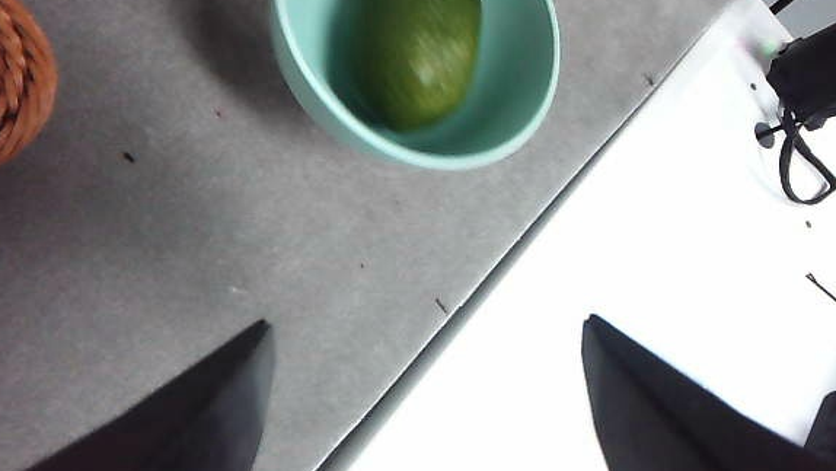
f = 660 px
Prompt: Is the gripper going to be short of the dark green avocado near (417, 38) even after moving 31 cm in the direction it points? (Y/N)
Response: N.

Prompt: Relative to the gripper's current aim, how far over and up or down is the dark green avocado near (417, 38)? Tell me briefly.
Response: You'd go 1 cm to the left and 3 cm up.

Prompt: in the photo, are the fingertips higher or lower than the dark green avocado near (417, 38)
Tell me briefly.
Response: In the photo, the fingertips appear lower than the dark green avocado near (417, 38).

